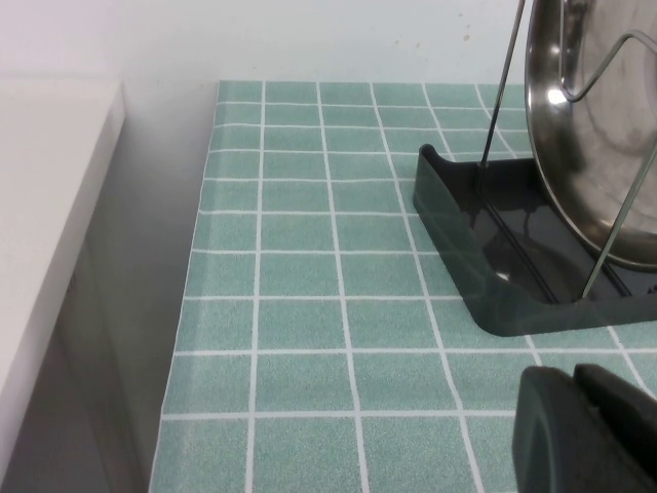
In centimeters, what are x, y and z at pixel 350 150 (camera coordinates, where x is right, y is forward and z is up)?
(2.2, 51.1, 8.6)

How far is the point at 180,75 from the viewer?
0.584 meters

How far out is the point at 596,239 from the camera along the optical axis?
379mm

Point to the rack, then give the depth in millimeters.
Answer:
[462, 237], 373 millimeters

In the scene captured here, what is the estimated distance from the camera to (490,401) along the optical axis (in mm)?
320

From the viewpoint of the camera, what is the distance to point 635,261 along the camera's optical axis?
1.113 ft

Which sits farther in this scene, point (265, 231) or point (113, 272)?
point (113, 272)

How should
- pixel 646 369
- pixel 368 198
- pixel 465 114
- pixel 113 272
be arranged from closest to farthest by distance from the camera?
pixel 646 369, pixel 368 198, pixel 465 114, pixel 113 272

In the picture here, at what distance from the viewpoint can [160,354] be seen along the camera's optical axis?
2.702 feet

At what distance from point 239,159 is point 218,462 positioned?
268 mm

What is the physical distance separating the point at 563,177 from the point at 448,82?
0.721ft

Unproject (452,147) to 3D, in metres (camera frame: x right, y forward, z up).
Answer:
(0.109, 0.533, 0.092)

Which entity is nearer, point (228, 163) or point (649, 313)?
point (649, 313)

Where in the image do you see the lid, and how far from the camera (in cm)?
(595, 134), 39.5 cm

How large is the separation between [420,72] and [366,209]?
20.4cm

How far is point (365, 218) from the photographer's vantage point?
0.440m

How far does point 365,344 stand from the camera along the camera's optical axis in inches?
13.65

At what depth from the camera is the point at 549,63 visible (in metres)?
0.411

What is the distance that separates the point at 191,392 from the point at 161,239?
1.378 feet
